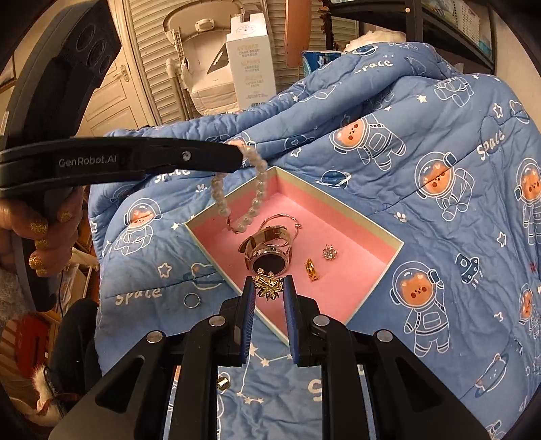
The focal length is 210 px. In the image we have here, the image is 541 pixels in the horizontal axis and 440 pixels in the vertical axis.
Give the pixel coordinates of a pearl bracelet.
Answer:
(260, 189)

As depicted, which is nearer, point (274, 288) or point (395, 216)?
point (274, 288)

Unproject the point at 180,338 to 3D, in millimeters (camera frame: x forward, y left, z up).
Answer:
(70, 36, -44)

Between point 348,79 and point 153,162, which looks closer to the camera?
point 153,162

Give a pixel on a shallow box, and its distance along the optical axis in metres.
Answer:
(355, 216), 0.221 metres

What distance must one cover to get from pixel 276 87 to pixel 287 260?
506 mm

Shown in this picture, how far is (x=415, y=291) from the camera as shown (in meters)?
0.19

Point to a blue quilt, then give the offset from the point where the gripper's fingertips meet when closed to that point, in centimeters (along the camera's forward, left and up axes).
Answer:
(440, 152), offset (7.0, -23.2, 14.1)

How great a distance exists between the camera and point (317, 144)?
30.4 cm

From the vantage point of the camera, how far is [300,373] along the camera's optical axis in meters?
0.16

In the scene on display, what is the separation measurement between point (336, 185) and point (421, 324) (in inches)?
9.31

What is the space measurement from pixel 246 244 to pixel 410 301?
202 millimetres

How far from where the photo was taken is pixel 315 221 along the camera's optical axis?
0.896 feet

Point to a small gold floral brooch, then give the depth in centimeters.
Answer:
(269, 287), 12.1 centimeters

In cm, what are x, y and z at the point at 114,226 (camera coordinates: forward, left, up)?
(29.9, 28.2, 0.4)

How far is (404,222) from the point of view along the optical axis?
254 millimetres

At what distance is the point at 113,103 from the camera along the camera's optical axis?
128.8 centimetres

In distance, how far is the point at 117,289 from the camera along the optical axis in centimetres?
22.2

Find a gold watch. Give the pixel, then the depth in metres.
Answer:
(271, 252), 0.207 metres

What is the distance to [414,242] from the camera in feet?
0.76

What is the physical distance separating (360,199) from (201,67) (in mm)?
1283

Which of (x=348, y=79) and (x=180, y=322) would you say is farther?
(x=348, y=79)

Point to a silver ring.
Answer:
(192, 299)
